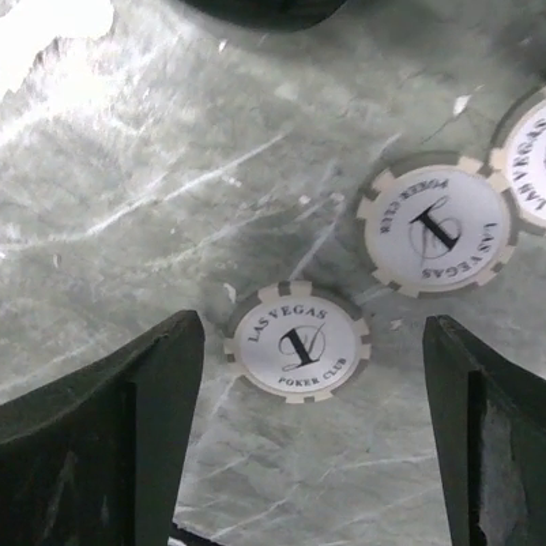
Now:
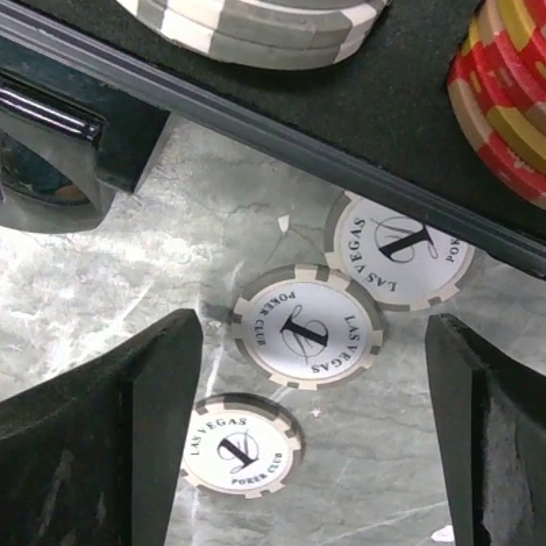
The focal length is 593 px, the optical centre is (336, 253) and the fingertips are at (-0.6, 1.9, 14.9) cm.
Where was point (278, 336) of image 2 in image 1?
[405, 227]
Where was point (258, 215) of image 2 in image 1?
[438, 87]
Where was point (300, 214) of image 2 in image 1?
[481, 99]
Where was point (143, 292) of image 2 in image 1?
[276, 137]
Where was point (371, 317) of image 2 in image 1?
[510, 231]
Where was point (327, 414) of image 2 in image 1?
[407, 328]
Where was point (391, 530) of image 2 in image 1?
[412, 468]
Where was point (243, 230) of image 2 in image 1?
[415, 99]
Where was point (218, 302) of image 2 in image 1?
[353, 173]
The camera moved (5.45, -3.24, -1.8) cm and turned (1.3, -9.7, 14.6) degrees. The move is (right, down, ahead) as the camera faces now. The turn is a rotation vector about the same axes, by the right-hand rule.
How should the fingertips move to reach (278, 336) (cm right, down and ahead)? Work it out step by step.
Match in image 1: (405, 227)
Lens distortion: small
Without the rotation = (405, 227) rotated by (-1.3, 9.7, -14.6) degrees = (501, 210)
Disparity in x = 501 - 278 = 223 px
Pixels from centre = 501 - 336 = 165 px
Depth = (focal length * move right - pixels from centre * move ahead) / disparity = (593 * 5.45 - 165 * (-1.8)) / 223 = (3231.85 - (-297)) / 223 = 3528.85 / 223 = 15.8 cm
Right of the camera = (x - centre x) * depth / focal length = (278 - 336) * 15.8 / 593 = -1.5 cm
Down from the camera = (y - centre y) * depth / focal length = (336 - 253) * 15.8 / 593 = 2.2 cm
From the fingertips = (right, down, depth) - fingertips = (-1.5, 2.2, 15.8) - (-0.6, 1.9, 14.9) = (-0.9, 0.3, 0.9) cm
Between the fingers? yes
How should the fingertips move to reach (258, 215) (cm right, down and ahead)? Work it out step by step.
Match in image 1: (438, 87)
Lens distortion: small
Without the rotation = (438, 87) rotated by (-1.3, 9.7, -14.6) degrees = (497, 61)
Disparity in x = 497 - 258 = 239 px
Pixels from centre = 497 - 336 = 161 px
Depth = (focal length * move right - pixels from centre * move ahead) / disparity = (593 * 5.45 - 161 * (-1.8)) / 239 = (3231.85 - (-289.8)) / 239 = 3521.65 / 239 = 14.7 cm
Right of the camera = (x - centre x) * depth / focal length = (258 - 336) * 14.7 / 593 = -1.9 cm
Down from the camera = (y - centre y) * depth / focal length = (215 - 253) * 14.7 / 593 = -0.9 cm
From the fingertips = (right, down, depth) - fingertips = (-1.9, -0.9, 14.7) - (-0.6, 1.9, 14.9) = (-1.3, -2.8, -0.2) cm
Between the fingers? no
